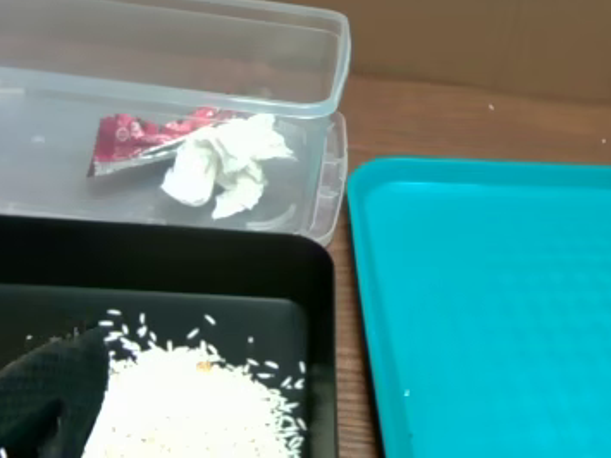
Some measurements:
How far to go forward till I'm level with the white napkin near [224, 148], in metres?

0.233 m or so.

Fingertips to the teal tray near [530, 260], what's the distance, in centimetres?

Something like 31.0 cm.

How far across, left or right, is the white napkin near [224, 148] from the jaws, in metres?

Just about 0.092 m left.

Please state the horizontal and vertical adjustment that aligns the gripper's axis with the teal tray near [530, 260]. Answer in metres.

Move 0.105 m right and 0.165 m down.

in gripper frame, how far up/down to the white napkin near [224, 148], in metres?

The gripper should go 0.076 m down.

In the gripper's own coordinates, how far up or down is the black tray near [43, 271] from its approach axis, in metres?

Move 0.116 m down.

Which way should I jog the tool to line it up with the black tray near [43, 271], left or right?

The answer is left.

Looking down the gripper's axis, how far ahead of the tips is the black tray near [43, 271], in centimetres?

That'd be 16.6 cm.

